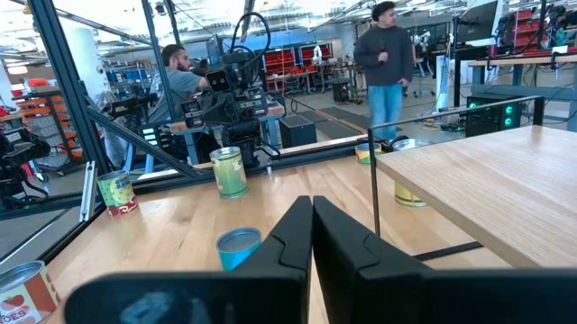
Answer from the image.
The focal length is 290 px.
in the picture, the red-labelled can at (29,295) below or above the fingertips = Below.
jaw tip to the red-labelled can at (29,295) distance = 43.2 cm.
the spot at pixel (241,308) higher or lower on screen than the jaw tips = Lower.
